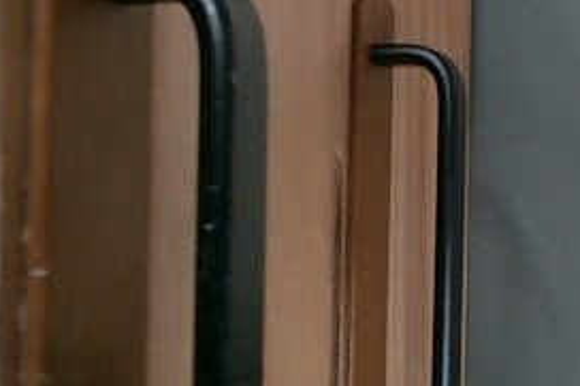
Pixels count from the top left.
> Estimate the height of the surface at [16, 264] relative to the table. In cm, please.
30
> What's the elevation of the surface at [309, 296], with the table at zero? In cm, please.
18
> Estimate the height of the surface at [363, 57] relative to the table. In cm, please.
14
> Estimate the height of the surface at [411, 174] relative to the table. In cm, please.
10
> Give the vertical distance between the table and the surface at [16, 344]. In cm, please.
30
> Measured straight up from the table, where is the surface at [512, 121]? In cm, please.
0
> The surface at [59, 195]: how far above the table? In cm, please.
29
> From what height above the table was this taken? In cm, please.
40
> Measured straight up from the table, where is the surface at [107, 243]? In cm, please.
28
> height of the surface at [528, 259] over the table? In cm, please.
0
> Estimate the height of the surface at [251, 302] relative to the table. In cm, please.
28
